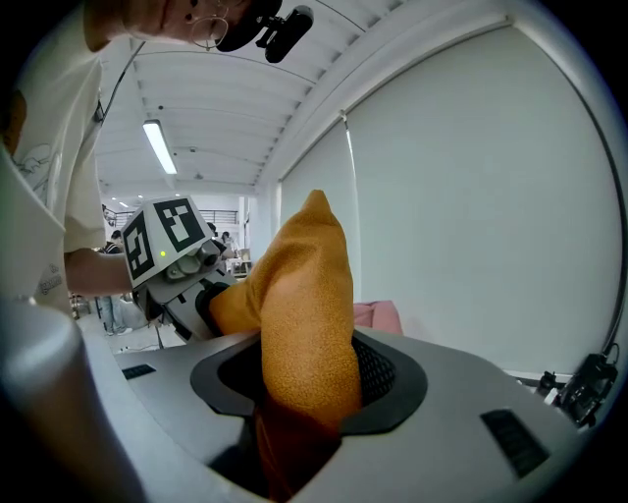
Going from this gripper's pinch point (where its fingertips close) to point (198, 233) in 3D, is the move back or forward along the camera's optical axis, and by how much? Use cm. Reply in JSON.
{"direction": "forward", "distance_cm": 4.0}

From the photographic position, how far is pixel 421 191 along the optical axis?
2.460 feet

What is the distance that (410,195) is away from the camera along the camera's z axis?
0.811 m

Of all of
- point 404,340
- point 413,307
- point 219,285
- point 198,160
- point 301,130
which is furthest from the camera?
point 198,160

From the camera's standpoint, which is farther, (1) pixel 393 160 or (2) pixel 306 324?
(1) pixel 393 160

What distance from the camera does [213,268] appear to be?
176mm

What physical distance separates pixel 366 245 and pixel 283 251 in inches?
44.02

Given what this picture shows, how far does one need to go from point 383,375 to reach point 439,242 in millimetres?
947

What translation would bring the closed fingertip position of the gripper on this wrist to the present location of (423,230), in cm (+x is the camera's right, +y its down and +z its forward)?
(67.8, -18.1, 66.1)

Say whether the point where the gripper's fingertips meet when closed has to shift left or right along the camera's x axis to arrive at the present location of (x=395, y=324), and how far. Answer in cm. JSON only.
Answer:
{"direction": "right", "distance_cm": 45.8}

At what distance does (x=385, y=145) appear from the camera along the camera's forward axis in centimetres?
89.9

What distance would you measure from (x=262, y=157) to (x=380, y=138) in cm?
198.6

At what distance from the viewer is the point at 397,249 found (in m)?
0.916

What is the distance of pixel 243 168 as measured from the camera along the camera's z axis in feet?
7.858

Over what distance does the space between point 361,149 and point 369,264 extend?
961mm

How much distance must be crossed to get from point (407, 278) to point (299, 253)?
3.303 feet

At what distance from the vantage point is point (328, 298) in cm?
8.7

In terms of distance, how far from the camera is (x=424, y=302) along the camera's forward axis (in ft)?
2.527

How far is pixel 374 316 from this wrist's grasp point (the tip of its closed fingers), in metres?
0.849

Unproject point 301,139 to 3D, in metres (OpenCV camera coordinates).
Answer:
(-0.131, -1.419, 1.604)

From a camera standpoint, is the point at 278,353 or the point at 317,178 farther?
the point at 317,178

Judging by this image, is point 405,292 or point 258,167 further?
point 258,167

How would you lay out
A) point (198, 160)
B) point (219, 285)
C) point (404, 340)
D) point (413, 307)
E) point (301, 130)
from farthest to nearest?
point (198, 160) > point (301, 130) > point (413, 307) > point (219, 285) > point (404, 340)

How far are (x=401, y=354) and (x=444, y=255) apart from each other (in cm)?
93.6

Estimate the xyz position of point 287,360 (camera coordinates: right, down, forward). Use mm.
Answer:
(-14, 60, 71)

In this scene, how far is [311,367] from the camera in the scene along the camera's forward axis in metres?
0.067

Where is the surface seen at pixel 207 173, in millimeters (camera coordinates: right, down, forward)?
(-2004, -1500, 2301)
